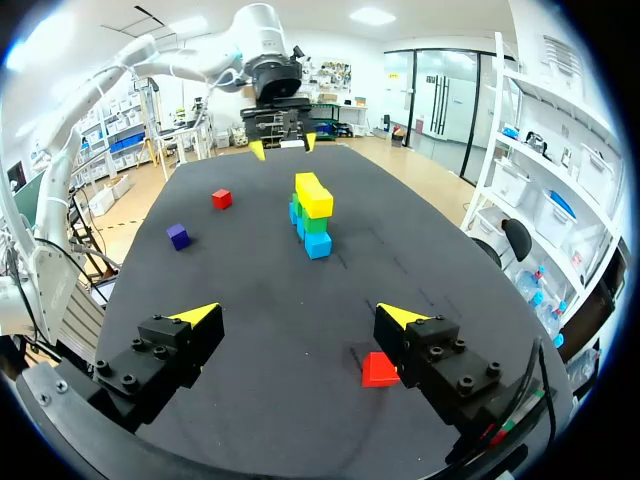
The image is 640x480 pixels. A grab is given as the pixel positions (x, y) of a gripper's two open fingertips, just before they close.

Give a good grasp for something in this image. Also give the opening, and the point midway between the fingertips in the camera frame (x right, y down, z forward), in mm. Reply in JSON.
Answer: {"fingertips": [[167, 247], [192, 234]], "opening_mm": 52, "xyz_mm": [-221, 12, 322]}

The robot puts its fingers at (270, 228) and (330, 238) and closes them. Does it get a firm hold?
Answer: No

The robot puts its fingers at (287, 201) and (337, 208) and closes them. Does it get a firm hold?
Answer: Yes

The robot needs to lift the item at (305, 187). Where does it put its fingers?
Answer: [[285, 203], [337, 207]]

